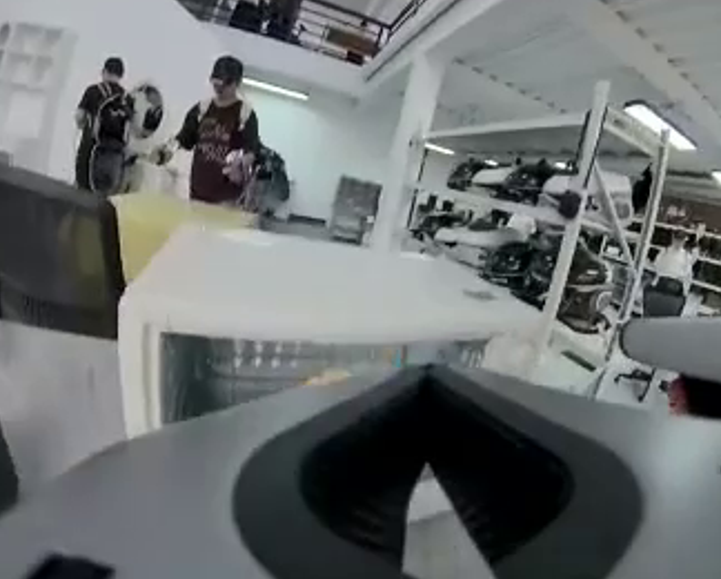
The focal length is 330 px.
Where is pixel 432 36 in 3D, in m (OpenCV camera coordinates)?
(0.605, -2.294, 2.426)

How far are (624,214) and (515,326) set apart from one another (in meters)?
1.359

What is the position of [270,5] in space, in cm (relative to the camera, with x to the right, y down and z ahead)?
(-166.2, -438.5, 411.7)

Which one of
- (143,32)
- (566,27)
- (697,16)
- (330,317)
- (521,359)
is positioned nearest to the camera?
(330,317)

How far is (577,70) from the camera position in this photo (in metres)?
2.343

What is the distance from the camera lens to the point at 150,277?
0.834ft

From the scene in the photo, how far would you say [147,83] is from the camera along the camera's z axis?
2.822 metres

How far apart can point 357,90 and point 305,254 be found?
5551 mm

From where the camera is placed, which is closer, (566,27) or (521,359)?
(521,359)

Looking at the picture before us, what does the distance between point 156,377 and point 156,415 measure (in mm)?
37

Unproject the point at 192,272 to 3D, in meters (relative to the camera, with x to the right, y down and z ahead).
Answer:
(-0.148, -0.010, 0.292)

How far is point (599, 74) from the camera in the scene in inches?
88.70

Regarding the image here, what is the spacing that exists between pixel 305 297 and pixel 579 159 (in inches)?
50.89

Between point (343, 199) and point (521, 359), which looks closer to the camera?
point (521, 359)

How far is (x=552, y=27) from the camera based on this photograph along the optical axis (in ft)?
5.928

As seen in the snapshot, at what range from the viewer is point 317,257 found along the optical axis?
438 mm

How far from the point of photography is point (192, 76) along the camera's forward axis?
310.1cm

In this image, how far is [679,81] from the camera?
1753 millimetres

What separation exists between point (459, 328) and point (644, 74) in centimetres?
304.6

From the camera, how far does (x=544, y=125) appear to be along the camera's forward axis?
4.176 ft

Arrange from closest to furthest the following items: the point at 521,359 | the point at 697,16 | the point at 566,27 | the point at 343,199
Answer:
the point at 521,359
the point at 697,16
the point at 566,27
the point at 343,199

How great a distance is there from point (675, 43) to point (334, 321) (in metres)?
3.172

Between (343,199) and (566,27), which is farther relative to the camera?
(343,199)
